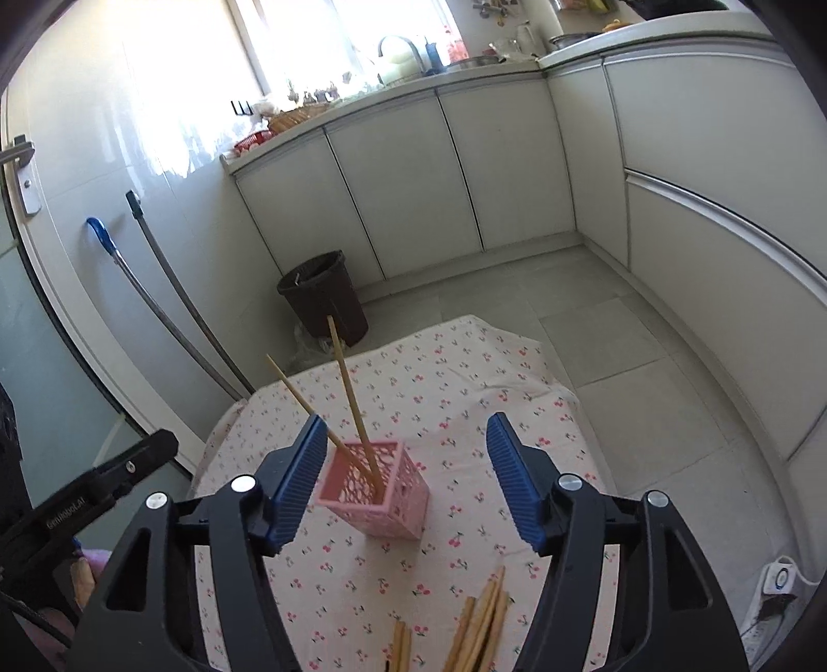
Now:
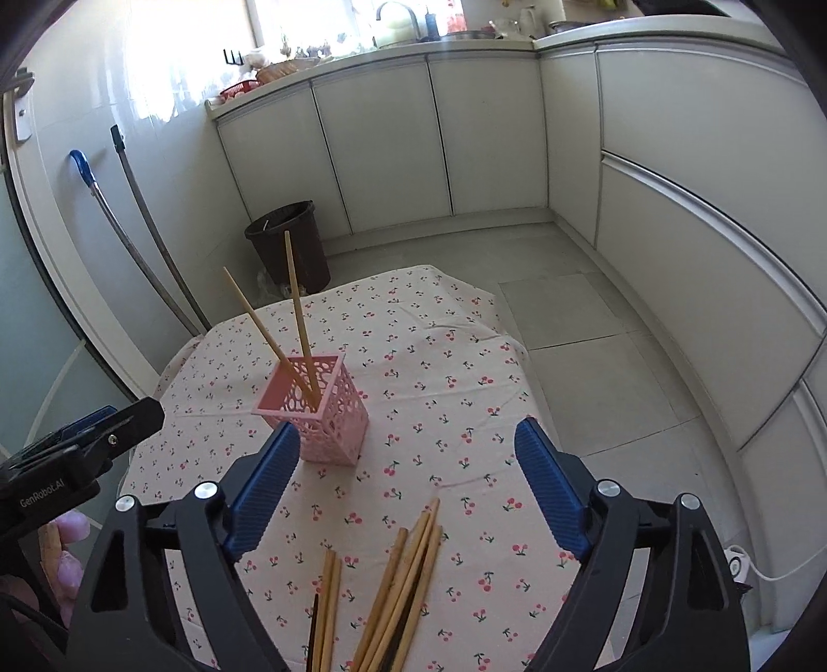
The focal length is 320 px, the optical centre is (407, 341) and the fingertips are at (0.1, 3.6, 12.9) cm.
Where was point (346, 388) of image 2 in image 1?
[406, 471]
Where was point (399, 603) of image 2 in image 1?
[469, 664]
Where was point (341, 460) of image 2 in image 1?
[405, 536]
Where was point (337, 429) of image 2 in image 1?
[401, 512]
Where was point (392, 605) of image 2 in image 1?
[462, 666]
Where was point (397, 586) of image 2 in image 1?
[467, 649]
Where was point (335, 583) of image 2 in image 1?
[405, 650]
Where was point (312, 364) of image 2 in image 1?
[370, 449]
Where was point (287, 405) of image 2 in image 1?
[347, 488]
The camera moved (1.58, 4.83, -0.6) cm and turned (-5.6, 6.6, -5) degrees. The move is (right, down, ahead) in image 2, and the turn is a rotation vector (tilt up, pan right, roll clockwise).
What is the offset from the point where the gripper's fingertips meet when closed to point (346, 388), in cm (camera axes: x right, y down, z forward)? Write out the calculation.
In image 1: (406, 471)
Lens distortion: too large to triangulate
Estimated depth ≈ 31.0 cm
Right of the camera ≈ -6.1 cm
Down from the camera ≈ 4.7 cm
From the fingertips = (right, down, depth) - fingertips = (-6.1, 4.7, 31.0) - (0.1, 3.6, 12.9) = (-6.2, 1.1, 18.1) cm
Is that point where the fingertips would close? no
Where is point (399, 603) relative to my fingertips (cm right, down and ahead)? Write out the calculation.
In image 1: (469, 664)
Lens distortion: too large to triangulate
Estimated depth ≈ 20.2 cm
Right of the camera ≈ -0.7 cm
Down from the camera ≈ 22.1 cm
From the fingertips = (right, down, depth) - fingertips = (-0.7, 22.1, 20.2) - (0.1, 3.6, 12.9) = (-0.8, 18.5, 7.3) cm
Is that point where the fingertips would close? no
